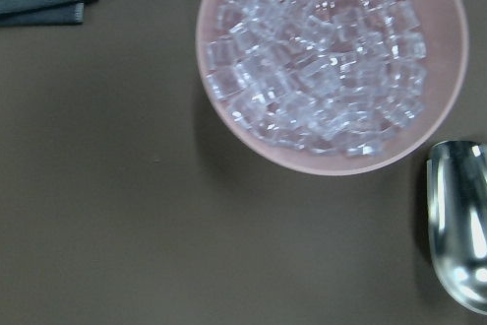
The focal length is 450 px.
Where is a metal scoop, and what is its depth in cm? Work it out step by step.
Pixel: (478, 210)
Endpoints: (479, 144), (479, 312)
Size in pixels = 312 - 144 = 168 px
Physical size ~ 14.3 cm
Depth = focal length * physical size / size in pixels = 450 * 14.3 / 168 = 38.3 cm
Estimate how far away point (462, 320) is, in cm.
42.3
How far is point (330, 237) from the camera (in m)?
0.43
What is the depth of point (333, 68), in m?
0.37
